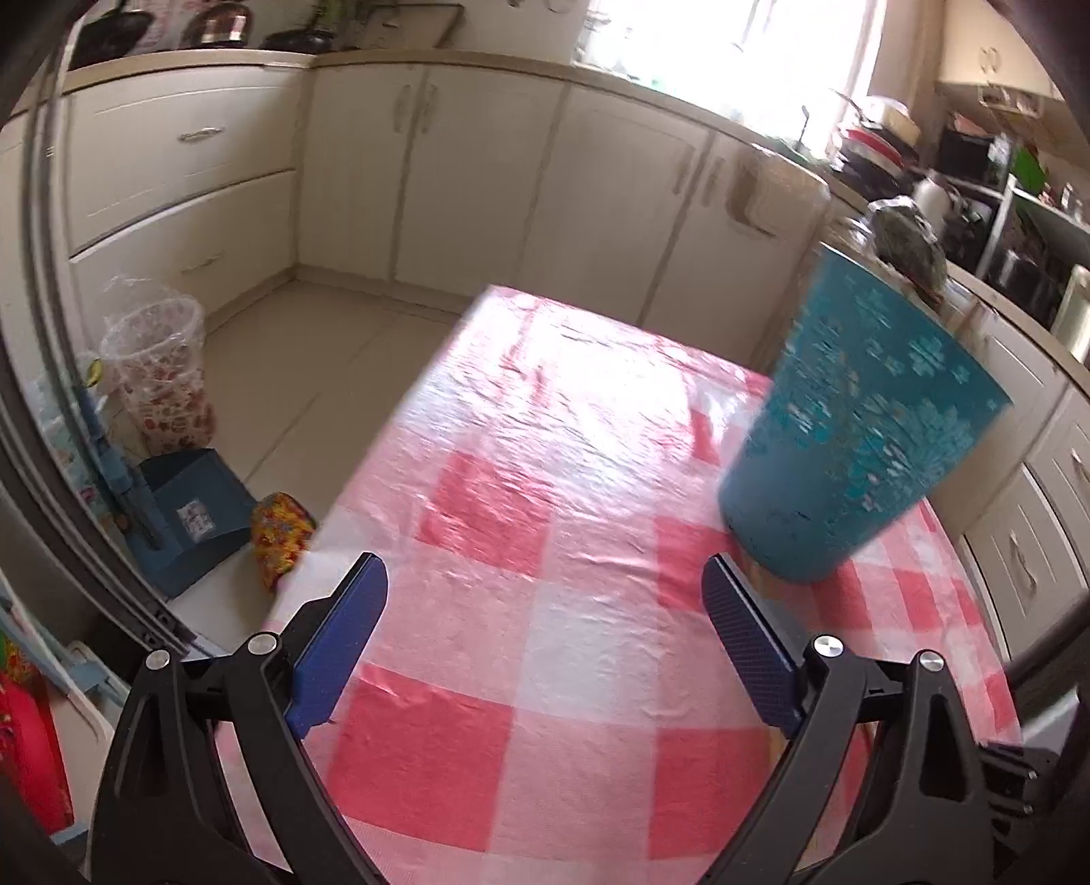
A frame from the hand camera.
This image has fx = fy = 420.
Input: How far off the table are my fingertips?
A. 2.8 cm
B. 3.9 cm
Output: B
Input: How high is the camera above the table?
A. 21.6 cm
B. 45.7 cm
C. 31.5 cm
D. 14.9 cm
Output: D
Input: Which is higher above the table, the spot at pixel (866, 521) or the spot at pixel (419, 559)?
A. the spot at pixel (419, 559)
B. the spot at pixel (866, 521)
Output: B
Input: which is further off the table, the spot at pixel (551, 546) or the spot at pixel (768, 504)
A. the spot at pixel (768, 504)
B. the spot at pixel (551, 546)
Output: A
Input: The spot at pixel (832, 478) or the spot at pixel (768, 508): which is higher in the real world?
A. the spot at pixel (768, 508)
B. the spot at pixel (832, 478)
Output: B
